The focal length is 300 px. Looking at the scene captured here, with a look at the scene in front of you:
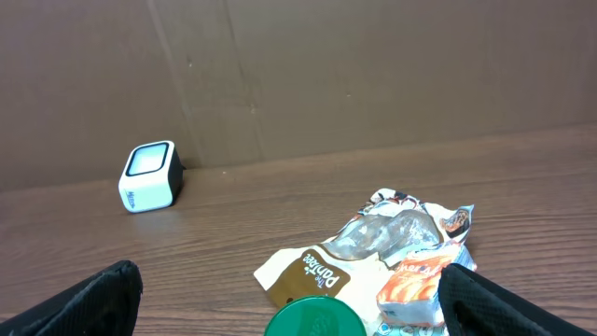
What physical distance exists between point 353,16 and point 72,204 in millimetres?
672

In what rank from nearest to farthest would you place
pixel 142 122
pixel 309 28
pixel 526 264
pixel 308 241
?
1. pixel 526 264
2. pixel 308 241
3. pixel 309 28
4. pixel 142 122

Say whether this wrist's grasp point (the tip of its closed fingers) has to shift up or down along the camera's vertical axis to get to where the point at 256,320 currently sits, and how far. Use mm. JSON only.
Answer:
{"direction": "down", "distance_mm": 119}

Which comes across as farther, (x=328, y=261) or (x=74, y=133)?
(x=74, y=133)

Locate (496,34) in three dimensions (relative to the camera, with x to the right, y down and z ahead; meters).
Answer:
(0.336, -0.222, 0.501)

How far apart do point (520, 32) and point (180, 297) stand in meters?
0.645

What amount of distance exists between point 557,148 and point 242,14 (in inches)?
22.70

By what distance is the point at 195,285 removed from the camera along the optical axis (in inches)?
14.16

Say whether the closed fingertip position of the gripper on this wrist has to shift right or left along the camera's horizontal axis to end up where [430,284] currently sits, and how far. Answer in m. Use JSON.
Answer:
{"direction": "right", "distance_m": 0.100}

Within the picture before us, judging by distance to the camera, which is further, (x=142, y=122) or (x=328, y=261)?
(x=142, y=122)

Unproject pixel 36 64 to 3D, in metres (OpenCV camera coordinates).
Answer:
(-0.548, -0.215, 0.633)

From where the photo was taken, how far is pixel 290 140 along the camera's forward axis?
0.633m

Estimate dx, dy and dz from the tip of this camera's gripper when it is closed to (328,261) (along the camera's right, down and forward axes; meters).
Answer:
(0.034, 0.062, 0.212)

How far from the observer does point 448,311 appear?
8.9 cm

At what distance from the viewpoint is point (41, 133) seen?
2.334ft

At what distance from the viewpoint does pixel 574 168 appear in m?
0.433

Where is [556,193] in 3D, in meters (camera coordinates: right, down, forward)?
(0.339, 0.035, 0.389)

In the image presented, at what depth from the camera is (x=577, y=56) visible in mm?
502

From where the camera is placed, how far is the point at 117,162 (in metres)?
0.720

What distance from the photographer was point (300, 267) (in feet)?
1.016

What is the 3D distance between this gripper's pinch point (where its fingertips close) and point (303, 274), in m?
0.217

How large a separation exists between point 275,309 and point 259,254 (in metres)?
0.091

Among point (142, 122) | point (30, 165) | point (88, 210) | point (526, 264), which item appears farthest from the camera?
point (30, 165)

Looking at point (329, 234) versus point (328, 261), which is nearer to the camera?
point (328, 261)

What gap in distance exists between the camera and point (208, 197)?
1.814 ft

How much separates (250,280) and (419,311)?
0.197 m

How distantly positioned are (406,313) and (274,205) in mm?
293
